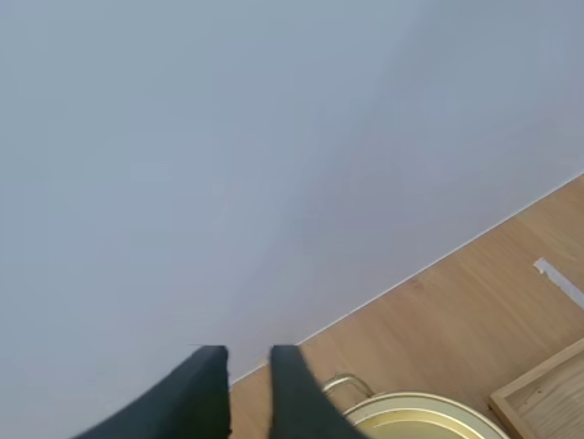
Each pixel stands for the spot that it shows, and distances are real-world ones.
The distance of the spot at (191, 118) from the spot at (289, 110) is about 6.5 cm.
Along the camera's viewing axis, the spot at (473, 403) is 41.9 cm out.
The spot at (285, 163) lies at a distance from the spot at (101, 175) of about 12.3 cm.
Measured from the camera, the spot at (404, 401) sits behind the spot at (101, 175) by 6.6 cm.
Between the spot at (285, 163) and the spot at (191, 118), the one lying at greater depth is the spot at (285, 163).
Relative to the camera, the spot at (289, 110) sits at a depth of 32.8 cm.
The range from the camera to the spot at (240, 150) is 33.1 cm.
